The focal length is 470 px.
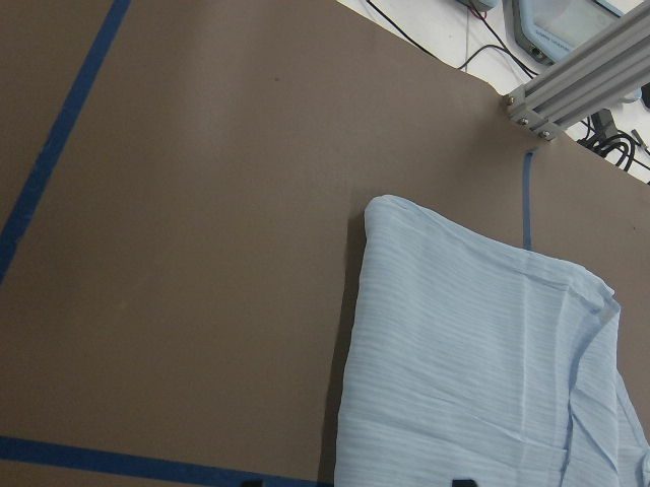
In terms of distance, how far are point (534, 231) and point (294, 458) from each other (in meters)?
0.323

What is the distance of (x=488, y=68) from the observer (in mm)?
701

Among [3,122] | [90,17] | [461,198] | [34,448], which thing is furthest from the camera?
[461,198]

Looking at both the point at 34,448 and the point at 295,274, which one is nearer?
the point at 34,448

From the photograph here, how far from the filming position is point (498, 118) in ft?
1.627

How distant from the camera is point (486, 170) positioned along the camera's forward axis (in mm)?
461

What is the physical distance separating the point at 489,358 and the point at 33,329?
32.1 centimetres

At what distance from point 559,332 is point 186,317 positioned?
0.336 metres

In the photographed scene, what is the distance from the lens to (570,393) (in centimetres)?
41.6

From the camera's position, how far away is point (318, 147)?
372mm

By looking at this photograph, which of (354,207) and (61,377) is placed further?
(354,207)

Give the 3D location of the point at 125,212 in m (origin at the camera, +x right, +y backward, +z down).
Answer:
(-0.121, -0.286, -0.020)

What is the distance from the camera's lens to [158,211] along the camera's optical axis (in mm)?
296

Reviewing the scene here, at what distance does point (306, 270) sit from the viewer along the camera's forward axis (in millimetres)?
334

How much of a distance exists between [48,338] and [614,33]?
0.483 metres

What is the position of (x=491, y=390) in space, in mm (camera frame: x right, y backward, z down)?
(131, -374, 114)

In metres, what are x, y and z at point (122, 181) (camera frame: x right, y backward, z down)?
(-0.125, -0.290, -0.040)

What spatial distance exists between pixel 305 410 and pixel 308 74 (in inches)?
10.33

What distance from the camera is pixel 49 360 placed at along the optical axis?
9.62 inches

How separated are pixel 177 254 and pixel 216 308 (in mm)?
42

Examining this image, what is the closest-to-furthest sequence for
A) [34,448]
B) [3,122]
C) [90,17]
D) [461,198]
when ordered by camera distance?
1. [34,448]
2. [3,122]
3. [90,17]
4. [461,198]

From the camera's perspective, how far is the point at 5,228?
0.253 metres
